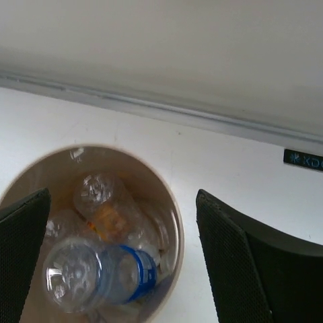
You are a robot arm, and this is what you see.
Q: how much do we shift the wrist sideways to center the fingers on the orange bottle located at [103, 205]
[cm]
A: 3.0 centimetres to the left.
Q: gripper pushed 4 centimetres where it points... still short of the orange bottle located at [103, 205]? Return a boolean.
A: True
